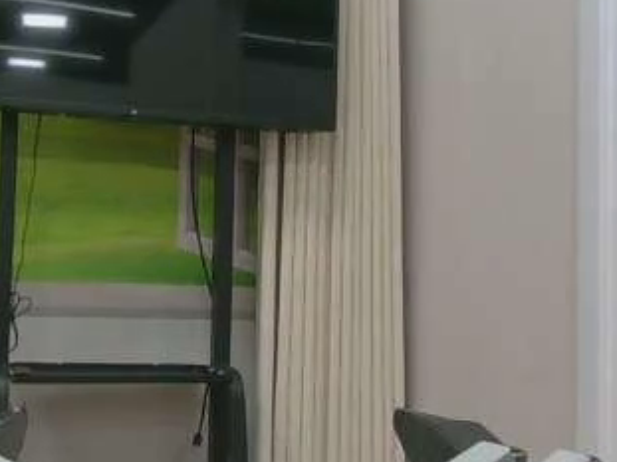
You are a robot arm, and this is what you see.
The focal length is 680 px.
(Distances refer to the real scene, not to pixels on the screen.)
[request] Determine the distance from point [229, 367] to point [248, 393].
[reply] about 0.12 meters
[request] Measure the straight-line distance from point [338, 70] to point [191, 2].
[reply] about 0.38 meters
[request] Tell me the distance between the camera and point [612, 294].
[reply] about 1.16 meters
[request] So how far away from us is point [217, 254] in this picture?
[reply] about 1.47 meters
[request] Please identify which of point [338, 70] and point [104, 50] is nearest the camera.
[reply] point [104, 50]
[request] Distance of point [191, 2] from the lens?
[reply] about 1.36 meters
